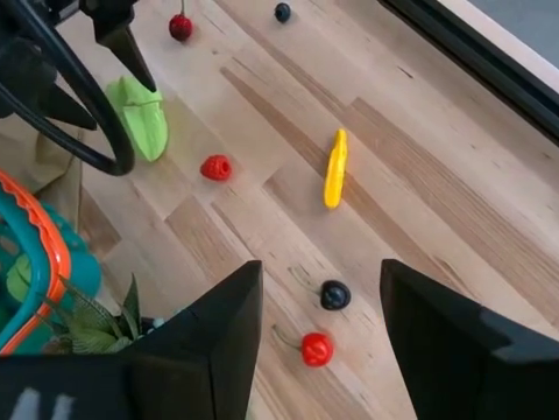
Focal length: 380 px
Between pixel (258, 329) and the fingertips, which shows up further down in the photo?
Pixel (258, 329).

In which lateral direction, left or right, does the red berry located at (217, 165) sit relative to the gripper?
Left.

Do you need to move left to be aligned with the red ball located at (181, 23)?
Yes.

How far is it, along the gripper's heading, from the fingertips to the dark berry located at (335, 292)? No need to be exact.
0.15 m.

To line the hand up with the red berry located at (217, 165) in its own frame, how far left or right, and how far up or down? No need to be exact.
0.07 m left, 0.02 m down.

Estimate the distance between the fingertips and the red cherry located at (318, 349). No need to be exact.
0.21 m.

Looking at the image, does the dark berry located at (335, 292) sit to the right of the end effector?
Yes.

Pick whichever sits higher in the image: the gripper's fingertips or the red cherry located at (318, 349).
The gripper's fingertips.

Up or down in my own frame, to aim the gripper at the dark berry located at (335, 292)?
Down.

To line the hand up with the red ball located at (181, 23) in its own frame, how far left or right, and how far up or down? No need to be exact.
0.11 m left, 0.10 m up.

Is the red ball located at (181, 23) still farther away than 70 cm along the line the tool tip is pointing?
No.

